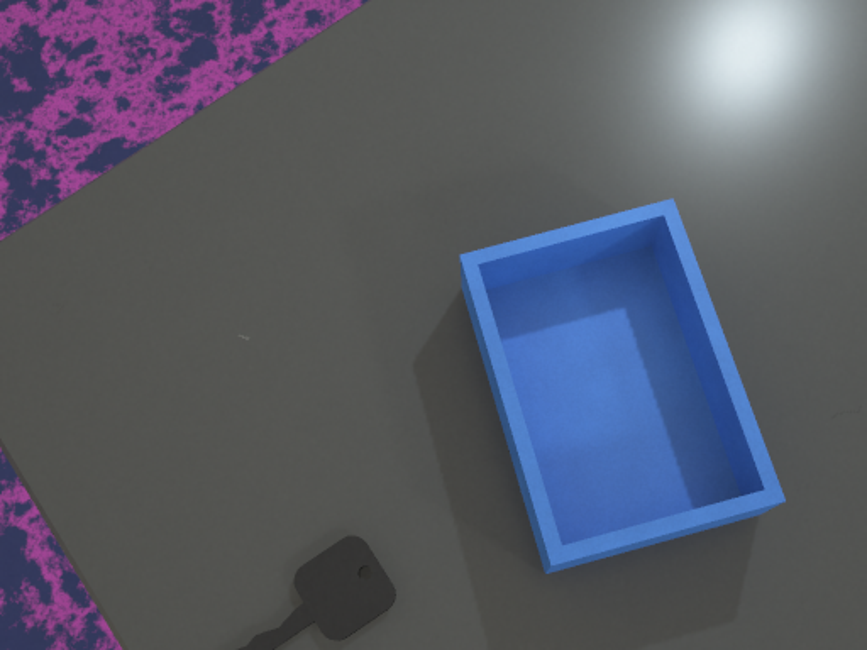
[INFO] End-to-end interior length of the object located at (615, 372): 8.2 cm
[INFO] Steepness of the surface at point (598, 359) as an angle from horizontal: 0 deg
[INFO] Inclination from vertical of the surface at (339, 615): 90 deg
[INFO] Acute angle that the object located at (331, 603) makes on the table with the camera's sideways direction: 34 deg
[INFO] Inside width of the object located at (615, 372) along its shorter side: 5.6 cm
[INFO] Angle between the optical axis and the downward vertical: 18 deg
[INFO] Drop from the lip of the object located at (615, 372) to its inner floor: 2.4 cm
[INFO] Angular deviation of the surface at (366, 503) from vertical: 90 deg
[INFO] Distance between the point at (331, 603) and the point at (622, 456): 9.4 cm
